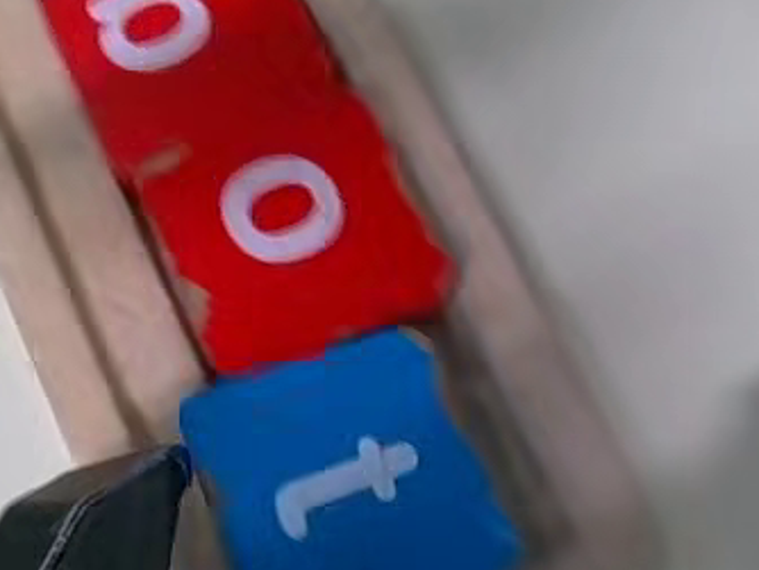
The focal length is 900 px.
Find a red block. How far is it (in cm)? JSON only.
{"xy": [298, 248], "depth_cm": 11.8}
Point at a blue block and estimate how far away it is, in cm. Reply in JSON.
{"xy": [360, 512], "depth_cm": 10.0}
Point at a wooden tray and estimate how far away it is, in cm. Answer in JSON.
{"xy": [92, 305], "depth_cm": 12.3}
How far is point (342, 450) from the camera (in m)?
0.101
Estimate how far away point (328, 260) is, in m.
0.117
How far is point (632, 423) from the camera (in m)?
0.129
